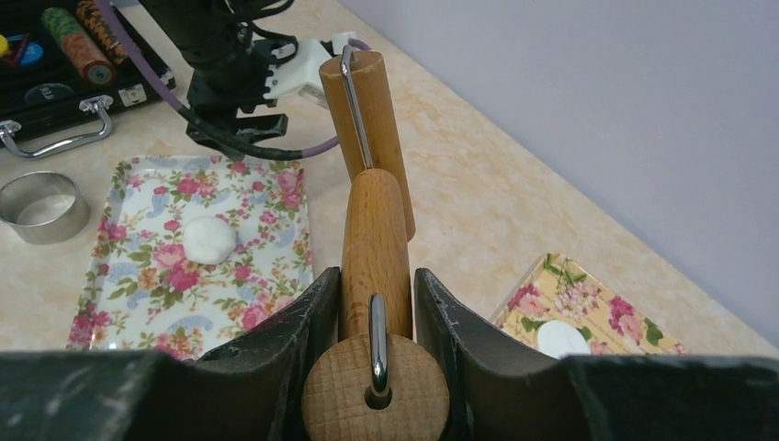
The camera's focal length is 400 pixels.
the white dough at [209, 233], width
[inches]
I'd say 2.1 inches.
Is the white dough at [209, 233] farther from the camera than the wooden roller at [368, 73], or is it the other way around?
It's the white dough.
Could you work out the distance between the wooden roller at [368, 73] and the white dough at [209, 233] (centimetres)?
I get 31.3 centimetres.
